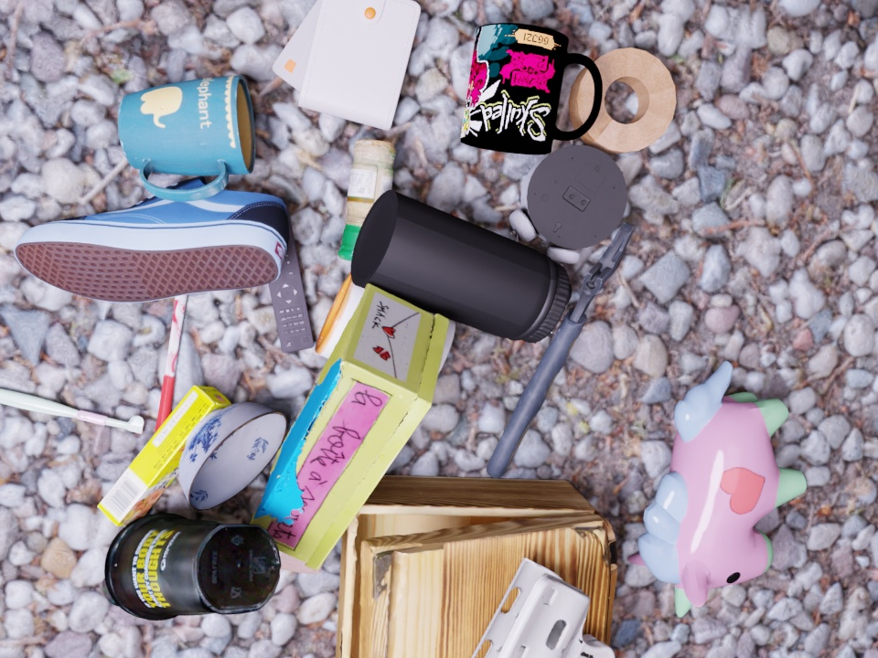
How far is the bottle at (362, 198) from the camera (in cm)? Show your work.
Edge pixels: (367, 139), (350, 260)
True span parallel to the image plane ≈ 11.2 cm
Span in the image = √((367 − 350)² + (260 − 139)²) = 122 px
Focal length ≈ 840 px
Depth = focal length × true span ÷ span in the image = 840 × 11.2 ÷ 122 = 77.1 cm
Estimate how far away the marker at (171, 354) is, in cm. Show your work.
Edge pixels: (180, 295), (161, 426)
True span parallel to the image plane ≈ 12.3 cm
Span in the image = √((180 − 161)² + (426 − 295)²) = 132 px
Depth = focal length × true span ÷ span in the image = 840 × 12.3 ÷ 132 = 78.3 cm
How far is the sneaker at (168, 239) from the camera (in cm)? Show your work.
Edge pixels: (21, 265), (290, 231)
True span parallel to the image plane ≈ 24.3 cm
Span in the image = √((290 − 21)² + (265 − 231)²) = 271 px
Depth = focal length × true span ÷ span in the image = 840 × 24.3 ÷ 271 = 75.3 cm
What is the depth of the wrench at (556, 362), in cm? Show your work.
Edge pixels: (627, 224), (490, 475)
True span parallel to the image plane ≈ 27.3 cm
Span in the image = √((627 − 490)² + (475 − 224)²) = 286 px
Depth = focal length × true span ÷ span in the image = 840 × 27.3 ÷ 286 = 80.2 cm
